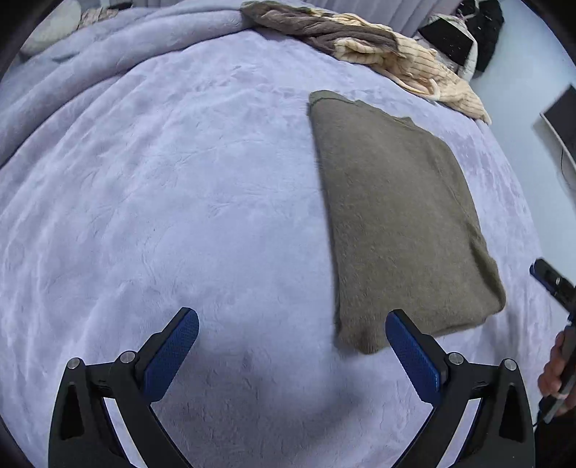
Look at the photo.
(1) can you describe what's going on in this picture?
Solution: a brownish piece of fabric is lying folded on a wrinkled pale purple sheet, with more bunched-up cloth near the top edge. a black gripper with its jaws open comes in from the bottom, and part of another black device and some fingers show at the right.
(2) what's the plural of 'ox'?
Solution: oxen
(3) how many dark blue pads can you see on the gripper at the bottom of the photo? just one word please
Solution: two
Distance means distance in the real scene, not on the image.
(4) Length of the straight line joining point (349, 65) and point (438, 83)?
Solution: Just about 28.3 cm.
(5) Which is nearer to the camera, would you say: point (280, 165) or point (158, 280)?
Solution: Point (158, 280), by the look of it.
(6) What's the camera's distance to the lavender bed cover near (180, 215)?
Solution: 16.7 cm from the camera.
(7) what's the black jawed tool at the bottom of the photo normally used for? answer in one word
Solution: gripping
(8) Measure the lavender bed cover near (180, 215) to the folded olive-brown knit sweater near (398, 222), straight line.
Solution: roughly 18.9 cm
